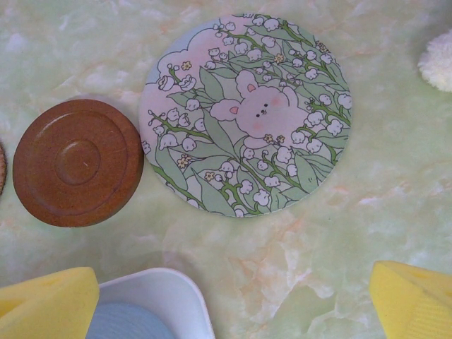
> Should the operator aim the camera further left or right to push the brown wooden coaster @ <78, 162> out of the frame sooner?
right
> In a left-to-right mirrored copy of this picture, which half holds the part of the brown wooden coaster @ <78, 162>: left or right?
right
